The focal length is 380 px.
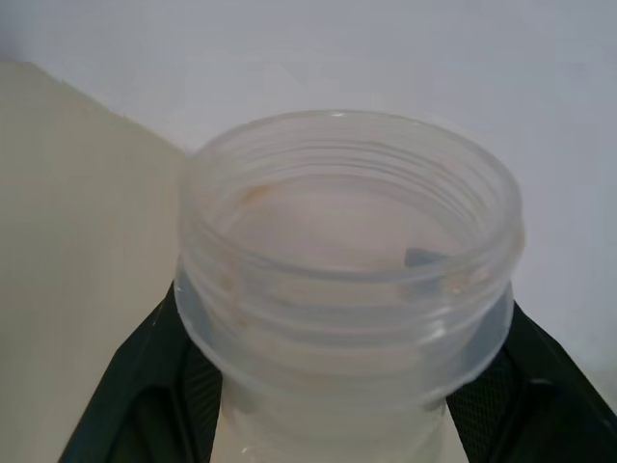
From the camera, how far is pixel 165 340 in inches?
2.59

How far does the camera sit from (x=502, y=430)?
0.066 m

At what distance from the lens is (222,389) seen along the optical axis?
77mm

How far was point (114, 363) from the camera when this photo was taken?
64mm

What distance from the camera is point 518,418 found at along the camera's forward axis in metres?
0.064

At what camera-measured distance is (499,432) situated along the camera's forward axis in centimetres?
6.6

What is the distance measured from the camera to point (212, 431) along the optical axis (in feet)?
0.240
